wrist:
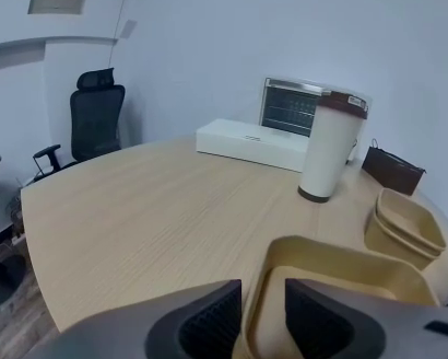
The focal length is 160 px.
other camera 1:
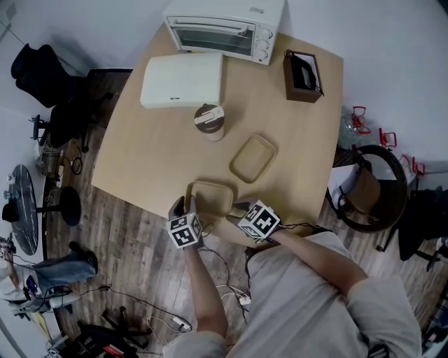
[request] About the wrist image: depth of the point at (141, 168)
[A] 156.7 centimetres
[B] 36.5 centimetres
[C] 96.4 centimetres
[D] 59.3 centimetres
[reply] [B] 36.5 centimetres
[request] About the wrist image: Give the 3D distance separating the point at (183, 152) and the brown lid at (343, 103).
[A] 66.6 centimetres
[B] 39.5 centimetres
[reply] [B] 39.5 centimetres
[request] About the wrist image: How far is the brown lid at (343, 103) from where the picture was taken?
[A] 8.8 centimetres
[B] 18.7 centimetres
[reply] [B] 18.7 centimetres
